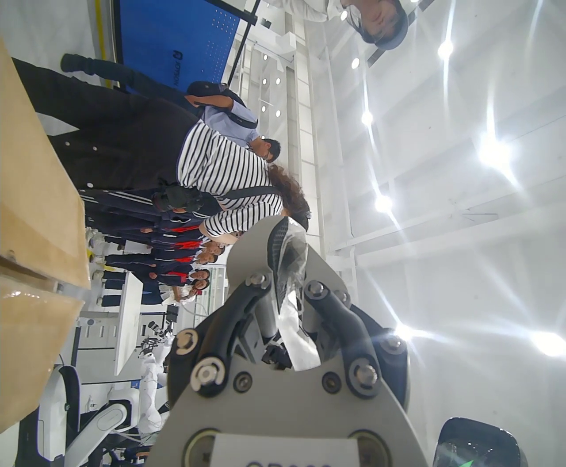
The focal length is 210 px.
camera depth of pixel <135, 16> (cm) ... 152
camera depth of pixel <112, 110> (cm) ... 66
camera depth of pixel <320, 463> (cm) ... 4
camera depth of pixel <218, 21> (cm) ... 163
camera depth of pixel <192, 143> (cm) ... 71
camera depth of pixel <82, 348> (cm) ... 208
